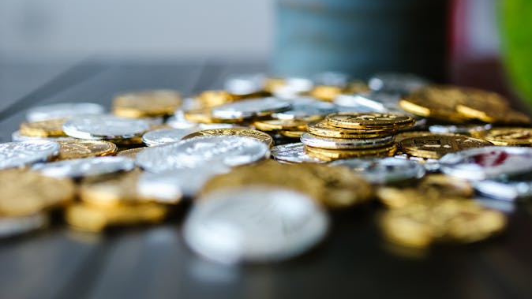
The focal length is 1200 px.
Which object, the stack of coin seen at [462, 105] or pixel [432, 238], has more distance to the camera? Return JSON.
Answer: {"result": "stack of coin seen at [462, 105]"}
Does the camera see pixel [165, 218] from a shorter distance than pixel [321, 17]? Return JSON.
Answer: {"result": true}
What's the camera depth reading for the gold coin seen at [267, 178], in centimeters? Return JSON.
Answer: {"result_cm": 30.4}
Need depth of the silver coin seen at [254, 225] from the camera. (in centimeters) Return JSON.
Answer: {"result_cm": 28.2}
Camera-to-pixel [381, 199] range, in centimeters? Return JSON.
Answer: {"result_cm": 30.9}
